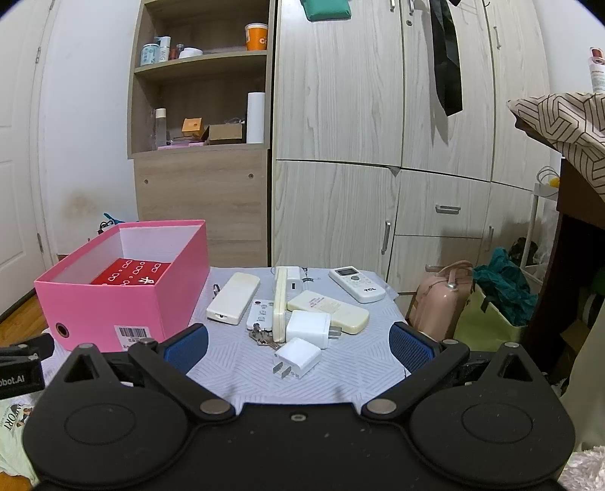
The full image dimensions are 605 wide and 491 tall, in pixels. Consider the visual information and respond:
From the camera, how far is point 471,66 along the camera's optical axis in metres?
0.649

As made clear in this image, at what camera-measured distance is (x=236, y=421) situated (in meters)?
0.052

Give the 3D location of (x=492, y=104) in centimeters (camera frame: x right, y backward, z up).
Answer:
(69.0, -69.9, 56.0)

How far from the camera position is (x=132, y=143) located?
2.548 ft

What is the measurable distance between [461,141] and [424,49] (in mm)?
334

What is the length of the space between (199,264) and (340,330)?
264 mm

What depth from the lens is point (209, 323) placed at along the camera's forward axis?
396mm

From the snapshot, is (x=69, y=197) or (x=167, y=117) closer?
(x=167, y=117)

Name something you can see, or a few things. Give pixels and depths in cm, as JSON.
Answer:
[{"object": "pink bag", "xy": [442, 298], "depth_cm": 80.1}, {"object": "grey patterned cloth", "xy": [363, 363], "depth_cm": 32.6}]

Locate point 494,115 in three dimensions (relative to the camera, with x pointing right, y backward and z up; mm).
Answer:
(701, -716, 527)

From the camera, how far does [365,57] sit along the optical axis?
2.145 ft

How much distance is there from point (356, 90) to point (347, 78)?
45 millimetres

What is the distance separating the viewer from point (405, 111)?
72.0 centimetres

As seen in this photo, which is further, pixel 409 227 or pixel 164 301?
pixel 409 227

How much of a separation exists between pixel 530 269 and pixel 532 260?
200mm

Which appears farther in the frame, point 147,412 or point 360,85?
point 360,85

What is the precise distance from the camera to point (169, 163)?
784 mm

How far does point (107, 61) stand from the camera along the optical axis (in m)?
0.889
